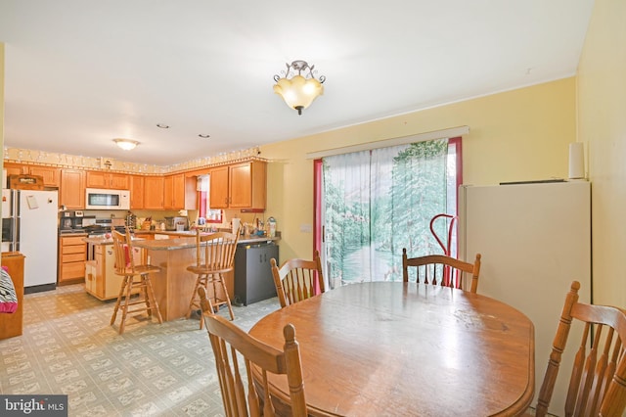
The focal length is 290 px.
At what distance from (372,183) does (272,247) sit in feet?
5.95

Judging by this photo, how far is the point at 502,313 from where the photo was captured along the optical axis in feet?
4.50

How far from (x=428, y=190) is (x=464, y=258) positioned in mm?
1086

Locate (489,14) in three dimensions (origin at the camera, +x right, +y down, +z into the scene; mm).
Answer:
(1015, -1116, 1657)

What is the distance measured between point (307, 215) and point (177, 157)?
330 cm

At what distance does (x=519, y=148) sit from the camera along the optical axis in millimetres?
2545

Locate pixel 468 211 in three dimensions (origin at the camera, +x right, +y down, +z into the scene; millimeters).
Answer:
(1089, 24, 2025)

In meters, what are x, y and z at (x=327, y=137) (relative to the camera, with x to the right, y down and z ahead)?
(0.19, -0.97, 3.95)

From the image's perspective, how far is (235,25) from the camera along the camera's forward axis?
5.74ft

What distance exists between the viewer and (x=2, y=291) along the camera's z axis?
212cm

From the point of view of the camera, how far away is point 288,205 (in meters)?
4.38

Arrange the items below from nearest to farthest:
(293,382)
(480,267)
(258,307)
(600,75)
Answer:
(293,382) < (600,75) < (480,267) < (258,307)

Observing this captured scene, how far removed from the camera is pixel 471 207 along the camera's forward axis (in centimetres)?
201

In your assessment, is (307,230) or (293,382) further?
(307,230)

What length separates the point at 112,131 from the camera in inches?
156

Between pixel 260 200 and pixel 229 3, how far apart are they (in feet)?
10.5

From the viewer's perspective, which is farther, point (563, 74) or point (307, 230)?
point (307, 230)

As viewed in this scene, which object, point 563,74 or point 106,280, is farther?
point 106,280

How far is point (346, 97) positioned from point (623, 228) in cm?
226

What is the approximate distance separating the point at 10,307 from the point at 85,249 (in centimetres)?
377

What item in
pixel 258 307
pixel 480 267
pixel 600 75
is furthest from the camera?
pixel 258 307

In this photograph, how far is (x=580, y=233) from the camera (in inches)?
65.7

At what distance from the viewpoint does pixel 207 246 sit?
3.22 metres
